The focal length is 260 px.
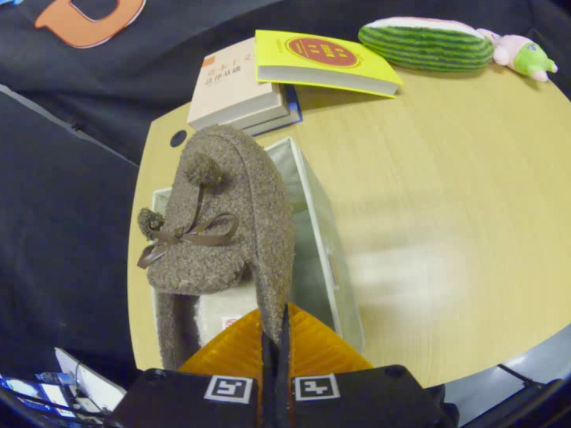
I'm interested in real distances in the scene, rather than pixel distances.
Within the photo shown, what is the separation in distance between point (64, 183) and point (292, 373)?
97.0 cm

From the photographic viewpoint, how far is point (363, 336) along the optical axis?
299 mm

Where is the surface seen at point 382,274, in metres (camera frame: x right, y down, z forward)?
(0.132, 0.094, 0.323)

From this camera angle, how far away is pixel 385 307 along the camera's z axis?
11.98 inches

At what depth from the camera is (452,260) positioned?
0.950 ft

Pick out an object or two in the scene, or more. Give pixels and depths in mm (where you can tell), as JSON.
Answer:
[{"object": "white storage box", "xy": [321, 232]}, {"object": "watermelon-slice plush", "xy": [426, 43], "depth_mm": 309}, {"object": "wooden table", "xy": [468, 193], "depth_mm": 311}, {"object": "grey-brown woolly shoe", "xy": [221, 221], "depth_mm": 137}, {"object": "yellow book", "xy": [323, 60], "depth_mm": 366}]

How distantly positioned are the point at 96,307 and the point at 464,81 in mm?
1337

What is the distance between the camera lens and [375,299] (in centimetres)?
31.4

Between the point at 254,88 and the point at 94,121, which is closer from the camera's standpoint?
the point at 254,88

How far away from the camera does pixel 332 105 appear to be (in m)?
0.474

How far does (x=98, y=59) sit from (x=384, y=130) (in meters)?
0.786

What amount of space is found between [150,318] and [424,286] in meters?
0.481

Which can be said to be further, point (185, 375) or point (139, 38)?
point (139, 38)

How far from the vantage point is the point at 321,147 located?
1.446ft

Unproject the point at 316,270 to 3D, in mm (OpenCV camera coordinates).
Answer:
(43, 89, 346)

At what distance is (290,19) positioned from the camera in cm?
47.2

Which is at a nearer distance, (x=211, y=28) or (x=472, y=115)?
(x=472, y=115)

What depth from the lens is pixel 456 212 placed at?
310 millimetres
